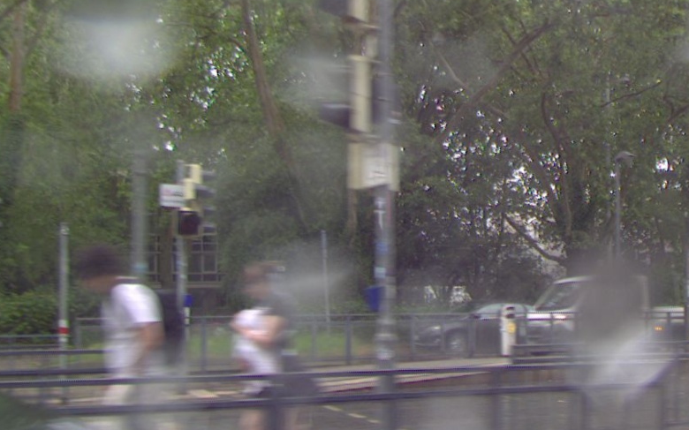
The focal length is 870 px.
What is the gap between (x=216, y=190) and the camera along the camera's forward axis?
32941 mm

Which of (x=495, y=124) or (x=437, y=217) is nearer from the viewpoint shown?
(x=437, y=217)

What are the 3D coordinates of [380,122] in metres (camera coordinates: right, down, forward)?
(0.31, -0.72, 7.16)

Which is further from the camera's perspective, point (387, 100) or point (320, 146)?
point (320, 146)

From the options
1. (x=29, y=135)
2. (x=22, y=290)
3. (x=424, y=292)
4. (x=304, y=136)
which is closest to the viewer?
(x=22, y=290)

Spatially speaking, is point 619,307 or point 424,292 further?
point 424,292

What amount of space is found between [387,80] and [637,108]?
27147 mm

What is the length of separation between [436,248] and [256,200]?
22.8 ft

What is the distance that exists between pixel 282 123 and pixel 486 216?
8695mm

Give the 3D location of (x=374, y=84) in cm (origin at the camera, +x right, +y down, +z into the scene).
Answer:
(27, -100, 707)

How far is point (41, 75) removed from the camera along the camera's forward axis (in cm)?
5045

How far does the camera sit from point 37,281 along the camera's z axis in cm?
2805

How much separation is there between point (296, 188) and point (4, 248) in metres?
9.48

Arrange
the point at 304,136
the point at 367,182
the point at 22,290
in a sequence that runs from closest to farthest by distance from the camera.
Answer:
the point at 367,182, the point at 22,290, the point at 304,136

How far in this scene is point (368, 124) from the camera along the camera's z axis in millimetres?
7029

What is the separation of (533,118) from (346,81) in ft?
104

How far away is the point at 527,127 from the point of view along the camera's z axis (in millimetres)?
34932

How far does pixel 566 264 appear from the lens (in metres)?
35.9

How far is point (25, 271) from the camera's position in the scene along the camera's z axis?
89.6 ft

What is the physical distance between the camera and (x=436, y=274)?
1397 inches

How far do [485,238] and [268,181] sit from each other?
8.36 m

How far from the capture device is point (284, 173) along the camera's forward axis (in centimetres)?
3137

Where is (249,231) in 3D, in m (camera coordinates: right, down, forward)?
(-3.25, 0.60, 31.54)
